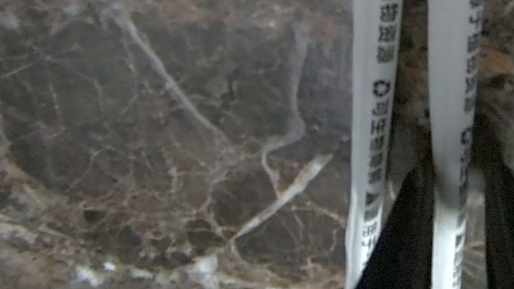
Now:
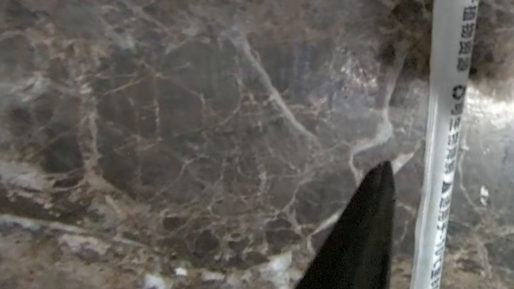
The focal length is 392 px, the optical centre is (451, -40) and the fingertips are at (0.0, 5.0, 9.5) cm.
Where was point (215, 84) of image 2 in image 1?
[107, 70]
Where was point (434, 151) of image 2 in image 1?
[358, 156]
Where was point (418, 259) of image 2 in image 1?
[349, 273]
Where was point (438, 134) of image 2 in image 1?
[360, 138]
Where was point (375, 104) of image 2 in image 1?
[281, 96]
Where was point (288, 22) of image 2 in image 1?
out of view
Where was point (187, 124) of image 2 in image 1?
[86, 112]
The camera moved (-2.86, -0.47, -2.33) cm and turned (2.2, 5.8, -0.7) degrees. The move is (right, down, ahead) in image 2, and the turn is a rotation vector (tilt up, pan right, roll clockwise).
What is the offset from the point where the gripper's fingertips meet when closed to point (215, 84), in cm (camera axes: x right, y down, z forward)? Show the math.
In image 1: (107, 70)
Lens distortion: small
With the camera's turn undone = (107, 70) rotated by (-2.2, -5.8, 0.7) degrees = (23, 94)
Parallax in x = 23 − 215 = -192 px
Pixels from centre = 23 − 451 = -428 px
Depth = (focal length × move right − pixels from centre × move ahead) ÷ parallax = (392 × (-2.86) − (-428) × (-2.33)) ÷ (-192) = (-1121.12 − 997.24) ÷ (-192) = -2118.36 ÷ (-192) = 11.0 cm
Right of the camera ≈ -6.6 cm
Down from the camera ≈ 3.3 cm
Offset = (right, down, depth) − fingertips = (-6.6, 3.3, 11.0) − (0.0, 5.0, 9.5) = (-6.6, -1.7, 1.5) cm
Between the fingers? no
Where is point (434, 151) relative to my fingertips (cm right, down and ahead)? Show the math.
In image 1: (358, 156)
Lens distortion: small
With the camera's turn undone = (358, 156) rotated by (-2.2, -5.8, 0.7) degrees = (310, 180)
Parallax in x = 310 − 434 = -124 px
Pixels from centre = 310 − 451 = -141 px
Depth = (focal length × move right − pixels from centre × move ahead) ÷ parallax = (392 × (-2.86) − (-141) × (-2.33)) ÷ (-124) = (-1121.12 − 328.53) ÷ (-124) = -1449.65 ÷ (-124) = 11.7 cm
Right of the camera ≈ -0.5 cm
Down from the camera ≈ 5.3 cm
Offset = (right, down, depth) − fingertips = (-0.5, 5.3, 11.7) − (0.0, 5.0, 9.5) = (-0.5, 0.3, 2.2) cm
Between the fingers? no
